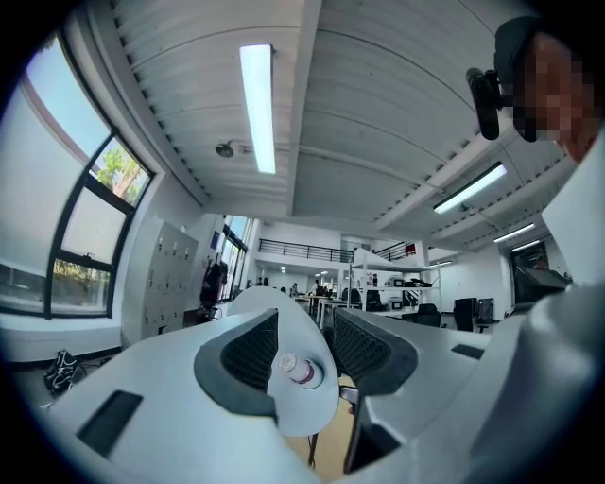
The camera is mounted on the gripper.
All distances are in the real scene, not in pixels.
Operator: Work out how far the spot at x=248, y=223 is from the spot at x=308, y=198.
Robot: 2.85 m
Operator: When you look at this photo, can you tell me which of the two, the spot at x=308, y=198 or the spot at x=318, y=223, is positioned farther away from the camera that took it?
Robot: the spot at x=318, y=223
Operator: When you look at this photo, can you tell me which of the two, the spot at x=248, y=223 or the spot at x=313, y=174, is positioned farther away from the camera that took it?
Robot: the spot at x=248, y=223
